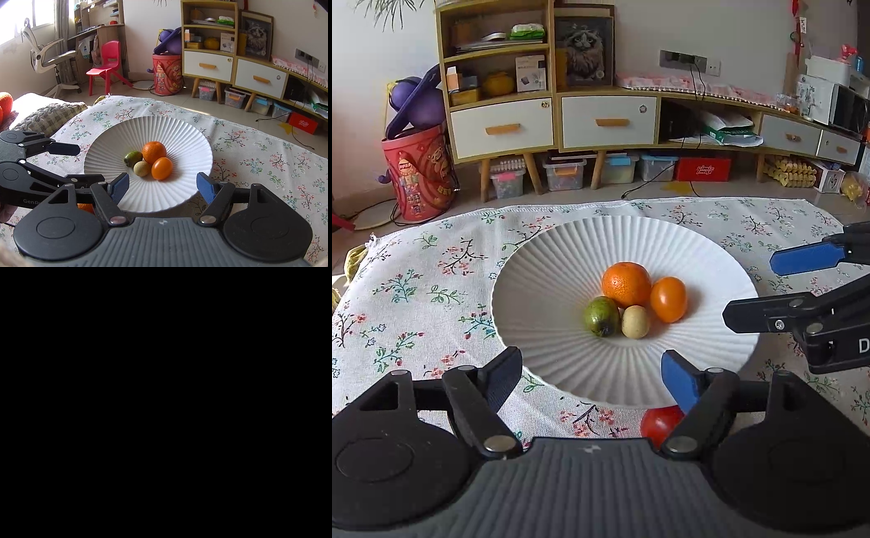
**Question:** Looking at this photo, what's the depth of the cloth near 256,164 in centimeters? Format: JSON
**Answer:** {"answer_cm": 26.1}

**Question:** Q: distance between the point at 168,47 and the cloth near 256,164 in centimeters? Format: JSON
**Answer:** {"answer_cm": 111.9}

**Question:** Between the point at 147,87 and the point at 39,111, how far is it in centimeters? Format: JSON
**Answer:** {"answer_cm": 114.7}

